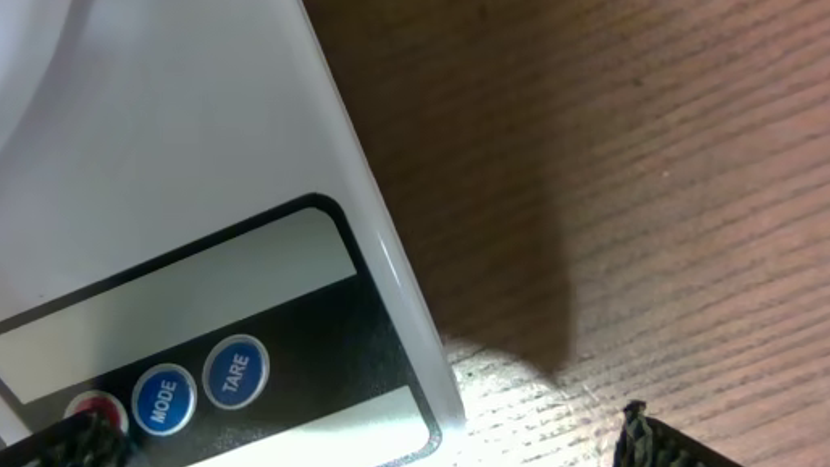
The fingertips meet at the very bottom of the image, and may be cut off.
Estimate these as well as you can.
The white scale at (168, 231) is positioned to the gripper's left.
The white scale appears at a camera distance of 8.3 centimeters.
In the eye-in-hand camera, the up/down gap between the gripper's aim and the white scale is 4.0 centimeters up.
